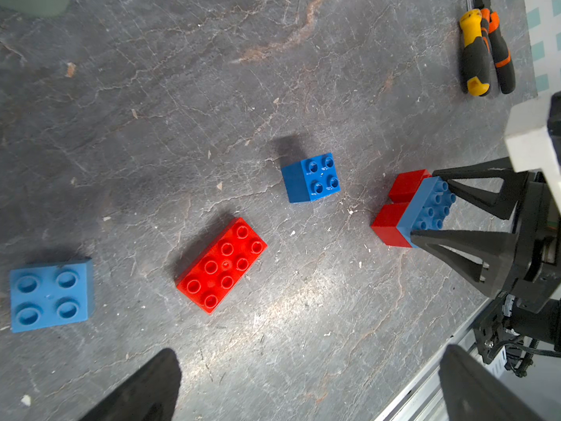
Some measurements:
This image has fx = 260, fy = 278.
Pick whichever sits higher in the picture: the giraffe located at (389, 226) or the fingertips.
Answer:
The giraffe located at (389, 226).
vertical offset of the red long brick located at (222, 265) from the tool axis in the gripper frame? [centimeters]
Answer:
Down by 3.1 cm.
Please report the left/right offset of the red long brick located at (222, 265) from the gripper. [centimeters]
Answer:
Left by 6.3 cm.
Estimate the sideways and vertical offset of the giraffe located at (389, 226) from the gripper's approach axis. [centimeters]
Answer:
Right by 8.6 cm, down by 4.4 cm.
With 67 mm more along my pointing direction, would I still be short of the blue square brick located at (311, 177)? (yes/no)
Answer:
Yes.
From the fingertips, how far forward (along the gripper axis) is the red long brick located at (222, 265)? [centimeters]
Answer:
Approx. 9.8 cm.
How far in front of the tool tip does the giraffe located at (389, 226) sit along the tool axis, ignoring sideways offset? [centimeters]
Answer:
Approx. 17.6 cm.
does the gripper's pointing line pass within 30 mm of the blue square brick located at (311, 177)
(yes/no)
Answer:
Yes.
